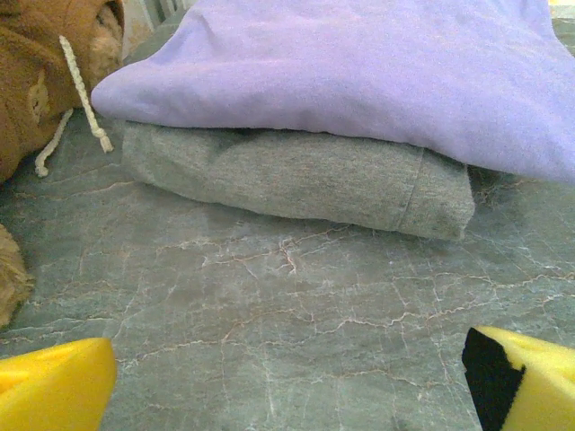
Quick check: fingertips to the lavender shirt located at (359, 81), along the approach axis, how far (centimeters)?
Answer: 10 cm
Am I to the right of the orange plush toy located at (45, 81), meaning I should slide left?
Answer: yes
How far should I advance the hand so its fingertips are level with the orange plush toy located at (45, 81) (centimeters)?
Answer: 18 cm
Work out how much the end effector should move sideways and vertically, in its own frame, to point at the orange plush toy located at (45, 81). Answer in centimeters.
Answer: left 16 cm, up 5 cm
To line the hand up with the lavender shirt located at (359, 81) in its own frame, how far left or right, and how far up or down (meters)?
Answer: right 0.03 m, up 0.06 m
